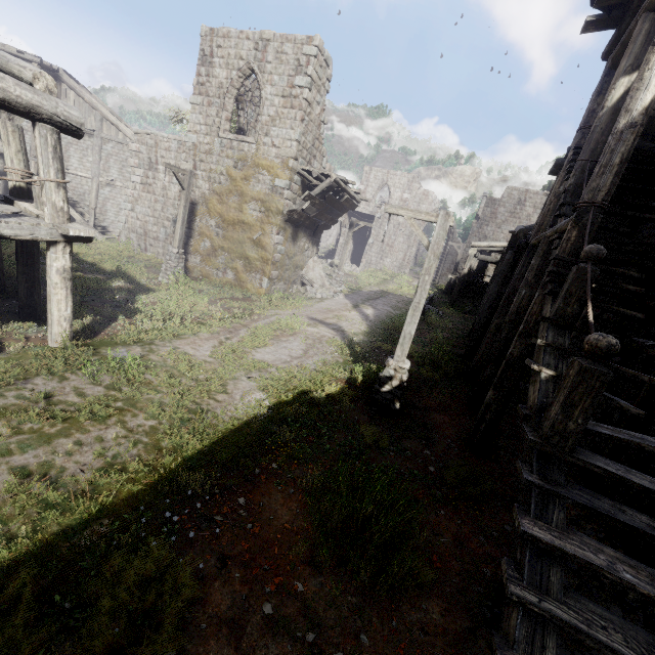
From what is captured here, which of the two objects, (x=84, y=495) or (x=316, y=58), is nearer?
(x=84, y=495)

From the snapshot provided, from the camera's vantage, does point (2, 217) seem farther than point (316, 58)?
No

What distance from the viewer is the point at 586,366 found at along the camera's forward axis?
3.42m

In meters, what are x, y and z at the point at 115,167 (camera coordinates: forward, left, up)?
(23.39, 15.17, 11.44)

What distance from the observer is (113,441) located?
4762 mm

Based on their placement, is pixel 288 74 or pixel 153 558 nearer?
pixel 153 558

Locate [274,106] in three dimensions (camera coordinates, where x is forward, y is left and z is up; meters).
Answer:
(14.69, 2.36, 9.89)

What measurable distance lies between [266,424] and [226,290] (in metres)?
10.5

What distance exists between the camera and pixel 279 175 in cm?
1505

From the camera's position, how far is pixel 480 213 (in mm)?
37000

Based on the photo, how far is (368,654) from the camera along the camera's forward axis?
10.2 ft

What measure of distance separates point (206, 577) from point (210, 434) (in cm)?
235

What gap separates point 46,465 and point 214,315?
814 cm

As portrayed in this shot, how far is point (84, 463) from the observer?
168 inches

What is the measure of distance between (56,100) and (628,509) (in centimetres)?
1089

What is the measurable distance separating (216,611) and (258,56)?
18.8 meters

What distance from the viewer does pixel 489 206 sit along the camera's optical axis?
1505 inches

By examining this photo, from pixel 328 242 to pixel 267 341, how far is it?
62.6m

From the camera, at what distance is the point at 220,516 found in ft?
13.6

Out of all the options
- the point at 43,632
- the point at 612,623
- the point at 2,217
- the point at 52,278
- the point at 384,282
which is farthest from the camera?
the point at 384,282

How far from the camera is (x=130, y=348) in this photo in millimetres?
7688

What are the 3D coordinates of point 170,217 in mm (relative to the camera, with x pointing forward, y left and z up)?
(18859, 9047, 6336)

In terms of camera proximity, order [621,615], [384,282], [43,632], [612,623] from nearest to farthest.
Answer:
[43,632] < [612,623] < [621,615] < [384,282]
